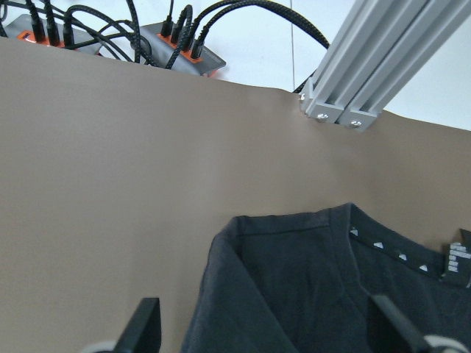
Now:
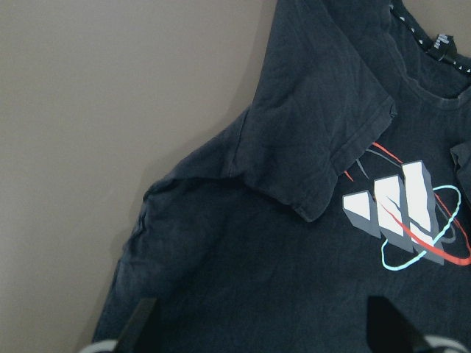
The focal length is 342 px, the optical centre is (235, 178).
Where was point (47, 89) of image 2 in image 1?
out of view
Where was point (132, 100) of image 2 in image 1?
out of view
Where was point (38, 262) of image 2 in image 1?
out of view
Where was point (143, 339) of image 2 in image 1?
on the gripper
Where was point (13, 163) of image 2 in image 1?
out of view
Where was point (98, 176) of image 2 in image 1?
out of view
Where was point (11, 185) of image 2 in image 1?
out of view
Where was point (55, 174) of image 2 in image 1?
out of view
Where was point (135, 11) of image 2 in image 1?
out of view
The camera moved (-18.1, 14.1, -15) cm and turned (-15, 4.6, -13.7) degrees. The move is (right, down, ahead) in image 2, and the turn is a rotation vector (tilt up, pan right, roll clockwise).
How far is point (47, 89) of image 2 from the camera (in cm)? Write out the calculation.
In image 1: out of view, so can't triangulate
Depth ≈ 30.0 cm
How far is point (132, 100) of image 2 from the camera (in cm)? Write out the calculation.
In image 1: out of view, so can't triangulate
Depth ≈ 32.5 cm
